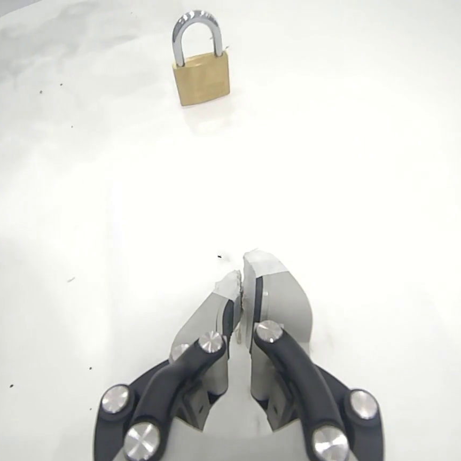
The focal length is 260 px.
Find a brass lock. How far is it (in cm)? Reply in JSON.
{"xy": [201, 74], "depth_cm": 20.2}
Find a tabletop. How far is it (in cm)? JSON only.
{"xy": [363, 188], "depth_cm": 18.6}
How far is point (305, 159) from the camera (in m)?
0.196
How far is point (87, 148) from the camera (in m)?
0.208
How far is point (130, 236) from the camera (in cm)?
17.7
